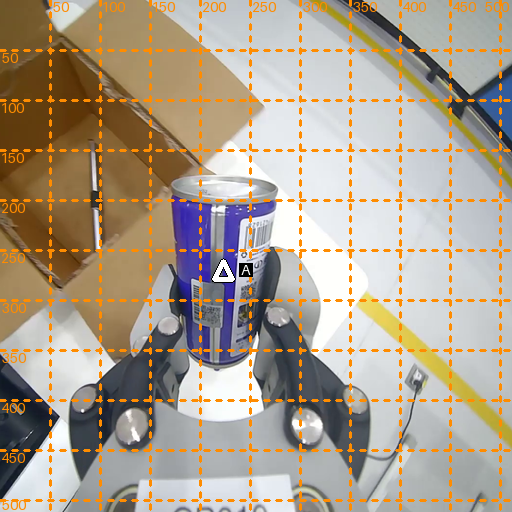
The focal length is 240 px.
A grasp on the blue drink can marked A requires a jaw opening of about 38 millimetres.
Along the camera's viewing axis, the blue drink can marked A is 92 millimetres out.
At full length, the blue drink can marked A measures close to 90 millimetres.
